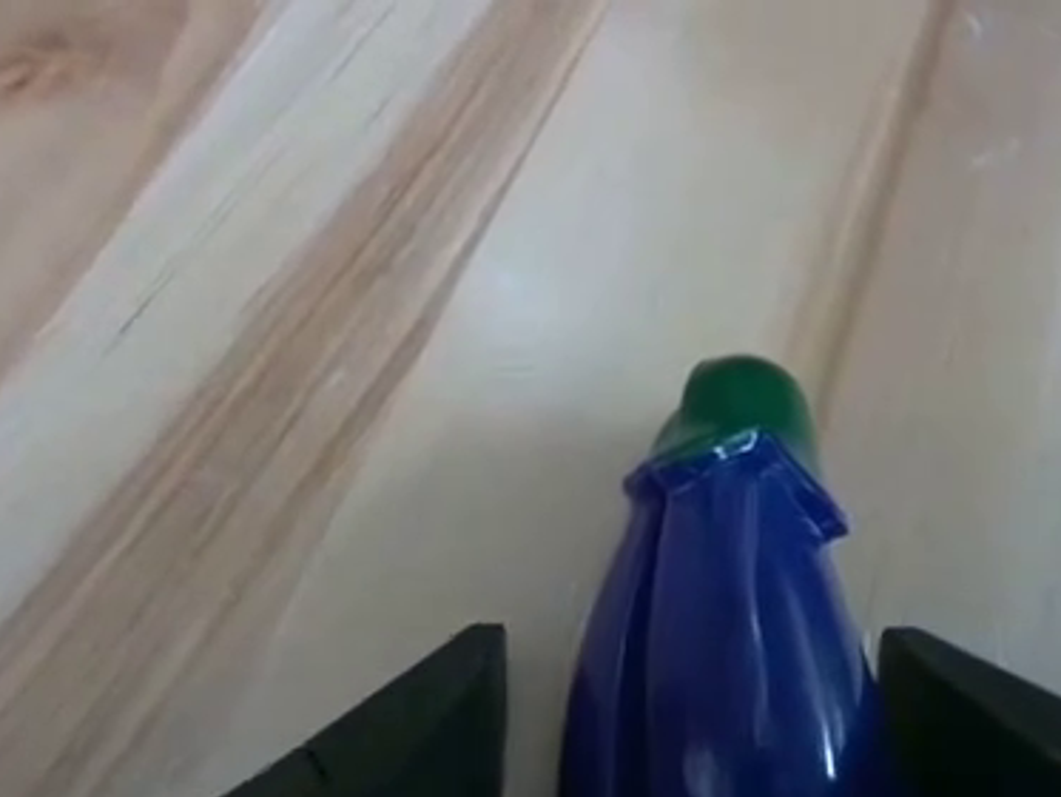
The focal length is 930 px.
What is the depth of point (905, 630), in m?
0.104
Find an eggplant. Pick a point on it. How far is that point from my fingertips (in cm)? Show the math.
Where the fingertips would meet: pixel (720, 668), depth ~ 10.9 cm
Eggplant: pixel (738, 724), depth ~ 8.6 cm
Ahead = object depth - fingertip depth = 8.6 - 10.9 = -2.3 cm
Right of the fingertips ~ -0.1 cm
Down from the fingertips ~ 0.1 cm
Straight-line distance = sqrt(ahead**2 + right**2 + down**2) = sqrt((-2.3)**2 + (-0.1)**2 + 0.1**2) = 2.3 cm
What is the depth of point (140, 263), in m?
0.121
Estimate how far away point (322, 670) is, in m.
0.107
